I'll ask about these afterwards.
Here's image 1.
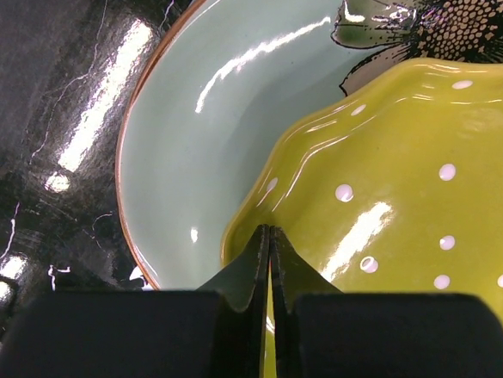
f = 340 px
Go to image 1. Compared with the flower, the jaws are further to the left in the image.
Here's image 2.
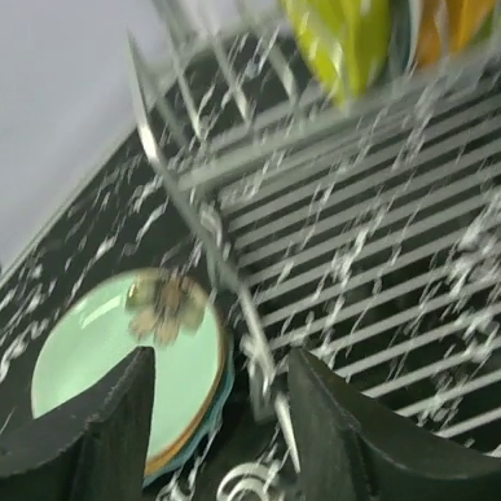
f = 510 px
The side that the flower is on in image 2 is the left.
